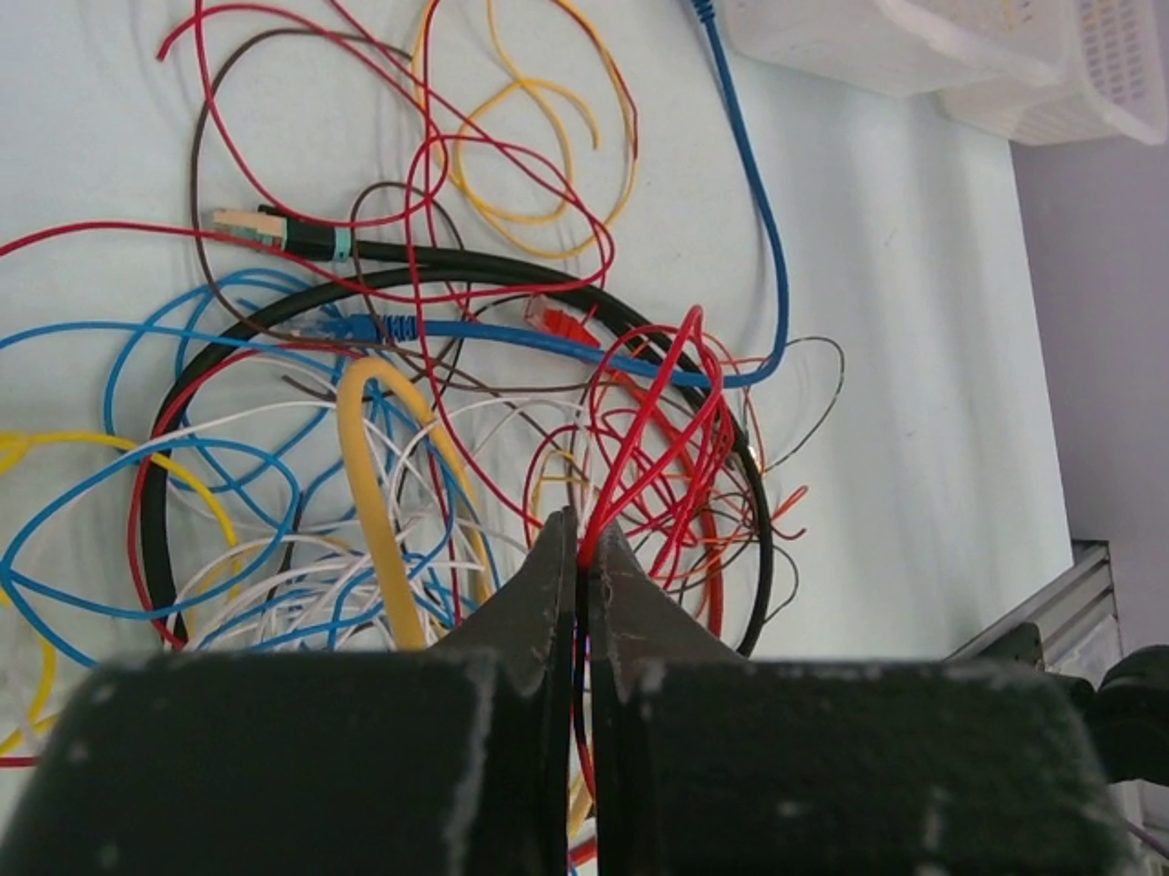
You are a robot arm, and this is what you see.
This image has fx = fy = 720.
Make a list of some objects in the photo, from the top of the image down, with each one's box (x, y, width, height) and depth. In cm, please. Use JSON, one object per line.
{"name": "white plastic basket", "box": [943, 0, 224, 144], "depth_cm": 64.6}
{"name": "thin blue wire", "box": [102, 268, 225, 258], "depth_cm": 23.8}
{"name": "yellow wire", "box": [336, 358, 155, 292], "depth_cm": 16.5}
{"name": "yellow wire", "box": [0, 431, 237, 323], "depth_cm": 19.1}
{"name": "white wire", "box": [188, 560, 165, 88], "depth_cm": 21.1}

